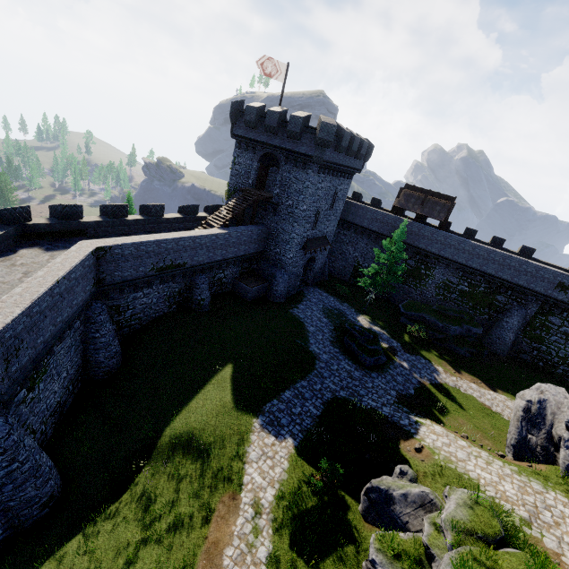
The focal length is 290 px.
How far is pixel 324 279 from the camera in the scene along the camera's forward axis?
127 ft

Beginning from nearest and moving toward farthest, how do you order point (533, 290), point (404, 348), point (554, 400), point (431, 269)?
1. point (554, 400)
2. point (404, 348)
3. point (533, 290)
4. point (431, 269)

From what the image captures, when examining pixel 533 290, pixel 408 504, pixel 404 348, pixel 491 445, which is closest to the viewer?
pixel 408 504

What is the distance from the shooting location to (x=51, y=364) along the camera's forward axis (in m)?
14.1

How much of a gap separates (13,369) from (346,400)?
55.9 feet

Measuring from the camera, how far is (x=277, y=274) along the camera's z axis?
2953 centimetres

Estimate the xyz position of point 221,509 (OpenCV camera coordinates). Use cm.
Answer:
(-276, 990, 1266)

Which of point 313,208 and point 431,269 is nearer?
point 313,208

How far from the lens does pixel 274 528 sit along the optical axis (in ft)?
39.3

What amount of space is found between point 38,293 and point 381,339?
25889 millimetres

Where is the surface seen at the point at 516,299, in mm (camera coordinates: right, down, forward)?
(25110, 1618, 30975)

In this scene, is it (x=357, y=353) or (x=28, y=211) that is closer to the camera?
(x=28, y=211)

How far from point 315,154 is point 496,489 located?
24.2 metres

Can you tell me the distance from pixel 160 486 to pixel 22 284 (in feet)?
35.7

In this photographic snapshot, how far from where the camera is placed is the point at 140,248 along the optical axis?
60.4 ft

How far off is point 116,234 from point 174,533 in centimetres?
1820

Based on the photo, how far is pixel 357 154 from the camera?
29.7 meters

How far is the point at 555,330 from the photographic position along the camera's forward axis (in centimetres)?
2977

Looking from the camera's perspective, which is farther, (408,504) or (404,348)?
(404,348)

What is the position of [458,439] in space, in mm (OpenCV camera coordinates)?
(9486, 8441, 15645)

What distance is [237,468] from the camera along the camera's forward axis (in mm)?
14128

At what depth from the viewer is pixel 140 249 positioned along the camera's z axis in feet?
60.5

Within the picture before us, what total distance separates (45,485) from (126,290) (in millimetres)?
10979
